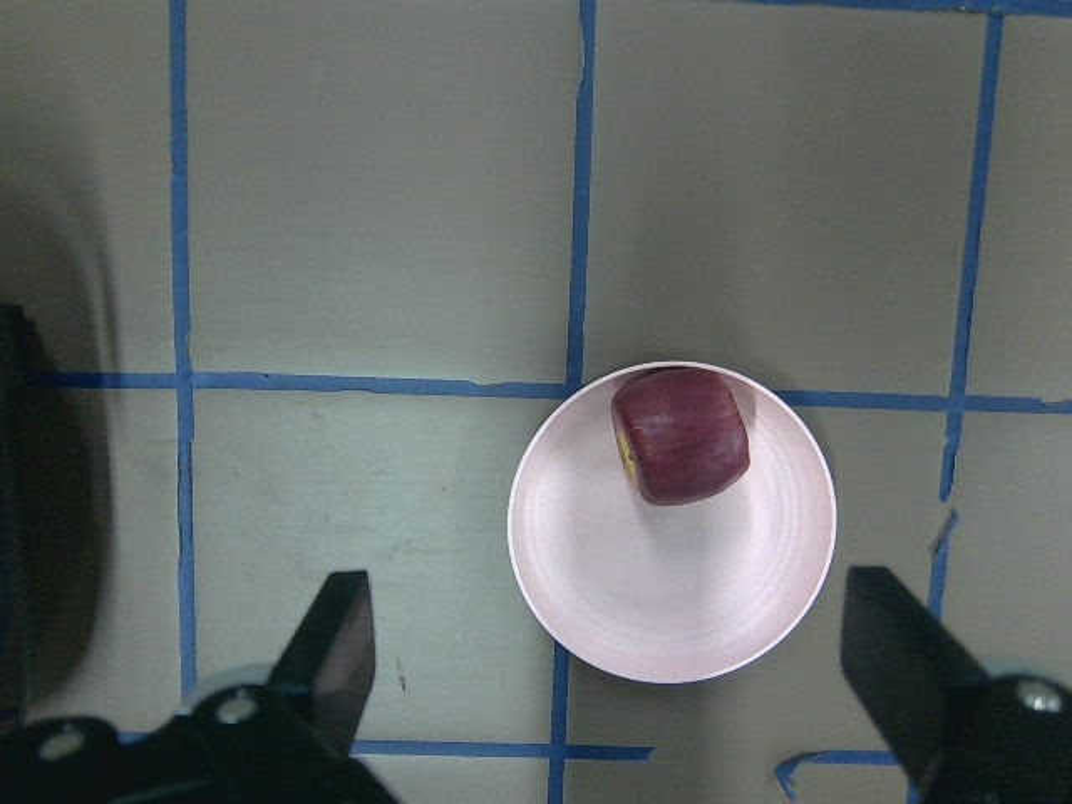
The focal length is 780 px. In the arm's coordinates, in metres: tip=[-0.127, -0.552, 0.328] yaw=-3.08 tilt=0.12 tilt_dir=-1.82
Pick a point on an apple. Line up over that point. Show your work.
Apple: at (679, 426)
Spot straight below the gripper: (563, 416)
Offset right in the image ≈ 0.060 m
Offset up in the image ≈ -0.001 m
Image right, in the arm's axes = (cos(yaw), sin(yaw)) = (cos(-3.08), sin(-3.08)) = (-0.998, -0.062)
Image up, in the arm's axes = (-sin(yaw), cos(yaw)) = (0.062, -0.998)
Move = offset right × image right + offset up × image up = 0.060 × (-0.998, -0.062) + (-0.001) × (0.062, -0.998) = (-0.060, -0.003) m
New position = tip + move = (-0.127, -0.552) + (-0.060, -0.003) = (-0.187, -0.555) m
Distance to move = √((-0.060)² + (-0.003)²) = 0.060 m
Lined up before moving (within 0.02 m)? 0.060 ≥ 0.02, so no
